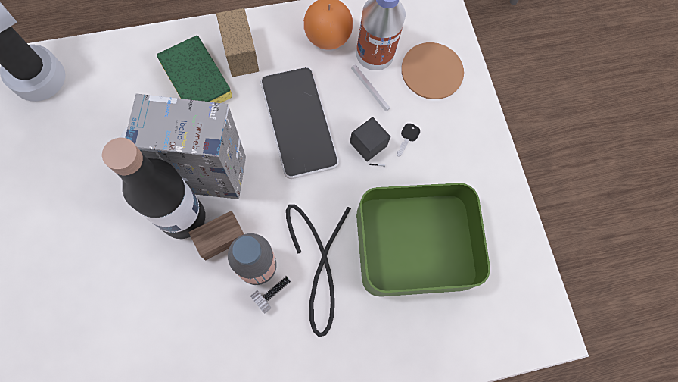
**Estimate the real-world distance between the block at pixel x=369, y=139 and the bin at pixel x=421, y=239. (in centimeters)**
15.2 cm

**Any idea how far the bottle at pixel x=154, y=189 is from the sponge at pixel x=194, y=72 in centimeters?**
25.7 cm

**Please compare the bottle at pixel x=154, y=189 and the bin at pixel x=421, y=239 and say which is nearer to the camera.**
the bottle

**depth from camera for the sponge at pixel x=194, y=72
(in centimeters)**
69.9 cm

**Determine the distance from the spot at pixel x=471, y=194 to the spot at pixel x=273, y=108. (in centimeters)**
29.7 cm

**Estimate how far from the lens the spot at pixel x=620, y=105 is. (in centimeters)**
176.6 cm

